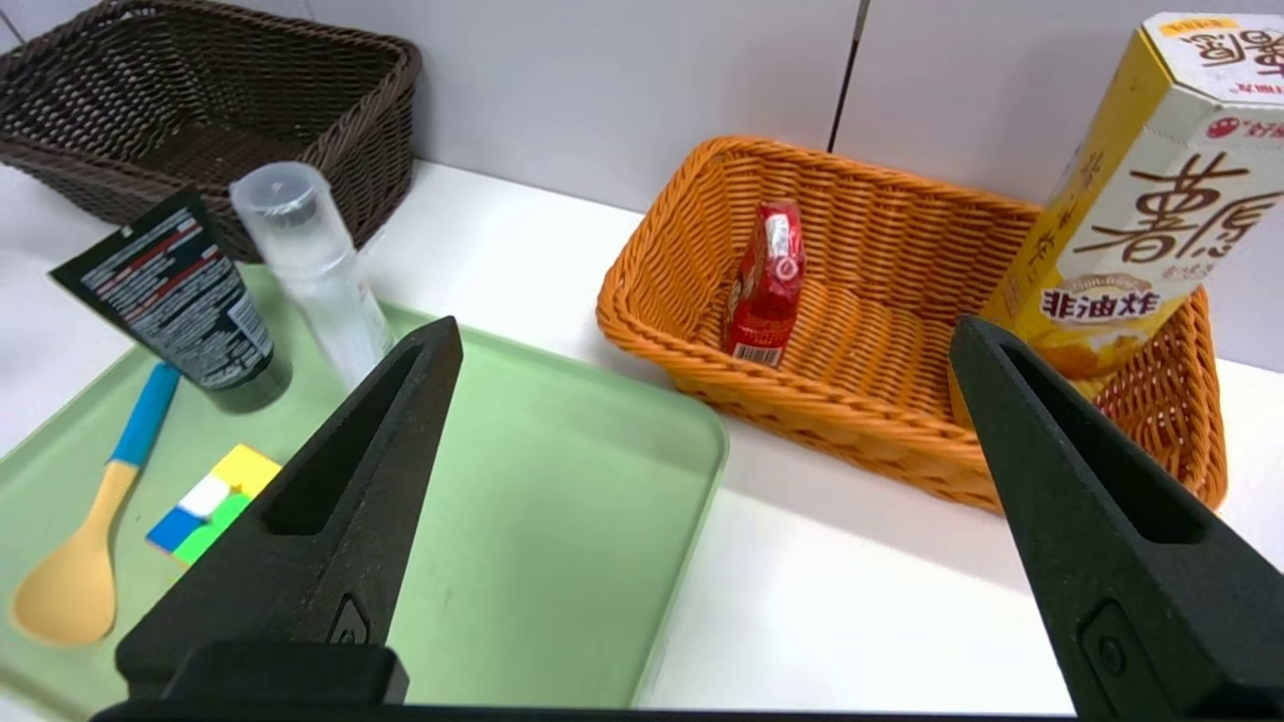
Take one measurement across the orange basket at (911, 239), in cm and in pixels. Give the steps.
Real size ≈ 17.9 cm
Edges: (790, 438), (859, 163)
Size in the image = √((859 - 790)² + (438 - 163)²) = 284 px
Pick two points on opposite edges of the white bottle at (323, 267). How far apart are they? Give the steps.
Real size ≈ 3.8 cm
Edges: (285, 290), (354, 250)
Size in the image = √((354 - 285)² + (290 - 250)²) = 80 px
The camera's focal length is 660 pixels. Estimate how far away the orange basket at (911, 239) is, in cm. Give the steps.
Distance from the camera = focal length · real size / size in the image = 660 · 17.9 / 284 = 41.6 cm
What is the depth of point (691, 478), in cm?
37.4
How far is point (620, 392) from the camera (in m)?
0.409
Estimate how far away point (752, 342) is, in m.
0.377
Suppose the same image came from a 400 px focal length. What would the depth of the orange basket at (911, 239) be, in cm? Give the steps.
Distance from the camera = focal length · real size / size in the image = 400 · 17.9 / 284 = 25.2 cm
